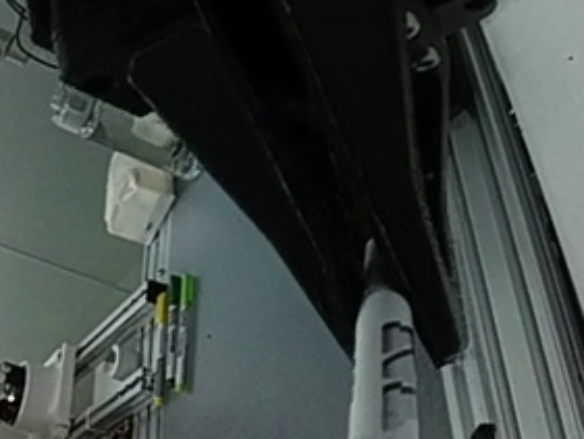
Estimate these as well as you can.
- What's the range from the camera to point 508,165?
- Approximately 46.8 centimeters
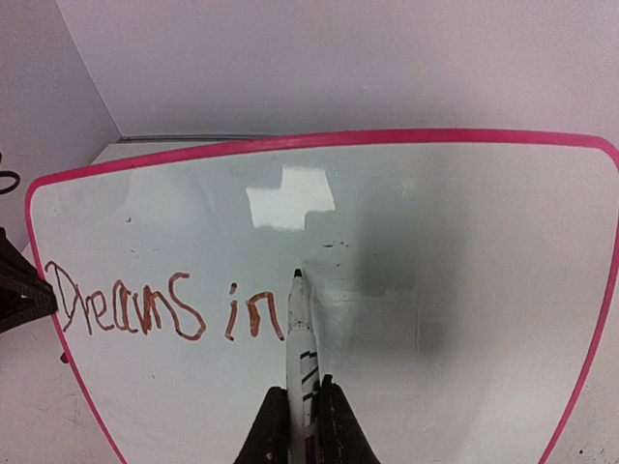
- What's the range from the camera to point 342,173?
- Approximately 13.9 centimeters
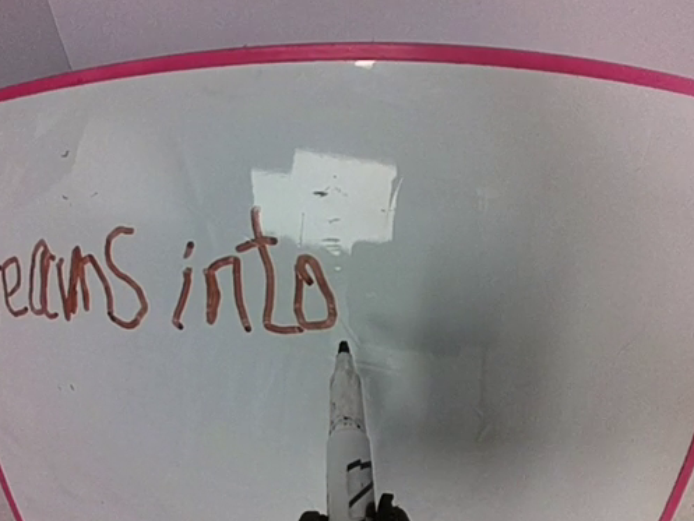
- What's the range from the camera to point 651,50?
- Approximately 39.3 centimeters
